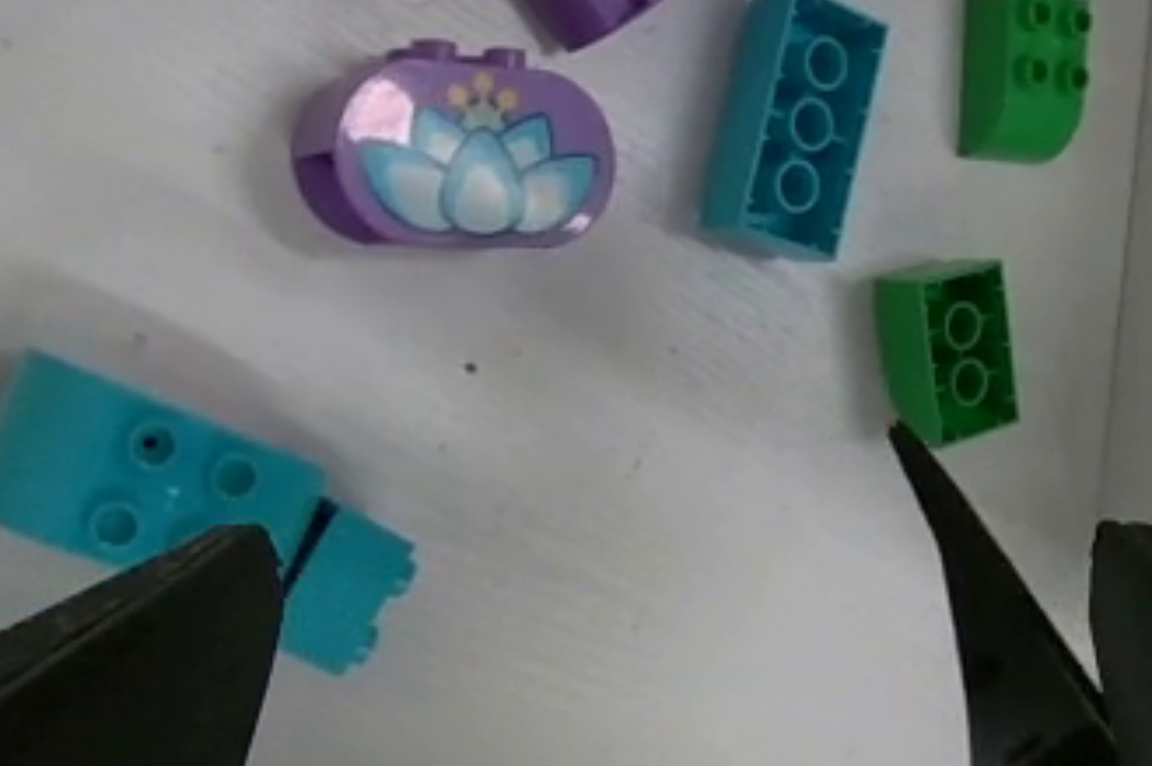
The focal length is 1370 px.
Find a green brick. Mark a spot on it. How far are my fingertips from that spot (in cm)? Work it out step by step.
Where the fingertips would meet: pixel (673, 553), depth ≈ 14.9 cm
Green brick: pixel (940, 316), depth ≈ 37.6 cm
Forward = object depth − fingertip depth = 37.6 − 14.9 = 22.7 cm
Right of the fingertips ≈ 6.4 cm
Down from the fingertips ≈ -4.0 cm
Distance = √(forward² + right² + down²) = √(22.7² + 6.4² + (-4.0)²) = 23.9 cm
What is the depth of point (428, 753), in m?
0.33
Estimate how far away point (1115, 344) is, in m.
0.44
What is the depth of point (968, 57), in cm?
39.5
